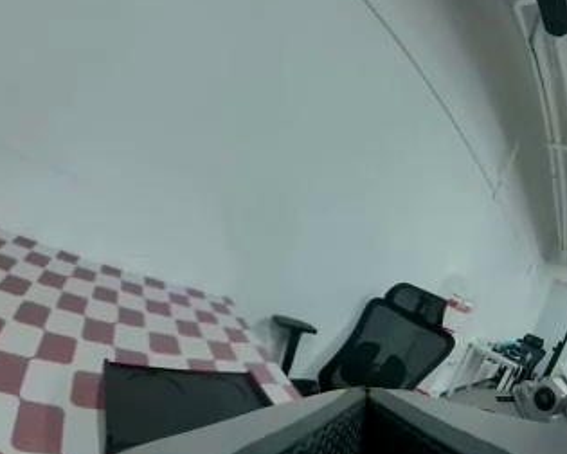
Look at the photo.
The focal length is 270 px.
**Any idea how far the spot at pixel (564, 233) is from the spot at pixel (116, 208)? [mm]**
About 4595 mm.

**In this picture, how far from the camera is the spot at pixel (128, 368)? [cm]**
About 35.9 cm.

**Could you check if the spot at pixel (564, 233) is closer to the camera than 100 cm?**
Nope.

